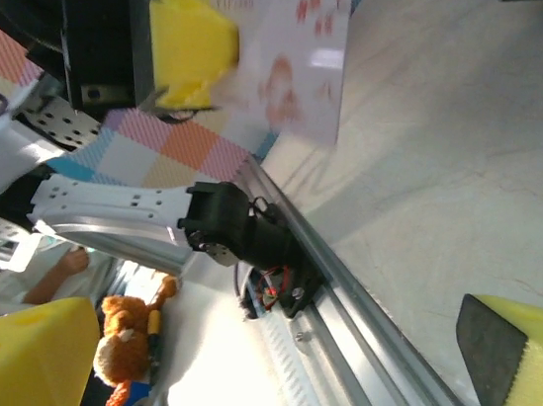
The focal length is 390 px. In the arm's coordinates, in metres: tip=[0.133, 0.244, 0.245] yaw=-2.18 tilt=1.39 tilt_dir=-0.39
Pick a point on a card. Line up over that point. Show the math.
Card: at (281, 13)
Spot straight below the gripper: below the image
Gap right in the image ≈ 0.033 m
Gap up in the image ≈ 0.084 m
Image right, in the arm's axes = (cos(yaw), sin(yaw)) = (cos(-2.18), sin(-2.18)) = (-0.572, -0.820)
Image up, in the arm's axes = (-sin(yaw), cos(yaw)) = (0.820, -0.572)
Move = gap right * image right + gap up * image up = 0.033 * (-0.572, -0.820) + 0.084 * (0.820, -0.572) = (0.050, -0.075) m
New position = tip + move = (0.133, 0.244) + (0.050, -0.075) = (0.183, 0.169) m
Distance to move = sqrt(0.050^2 + (-0.075)^2) = 0.090 m
Already lined up (within 0.02 m)? 0.090 >= 0.02, so no
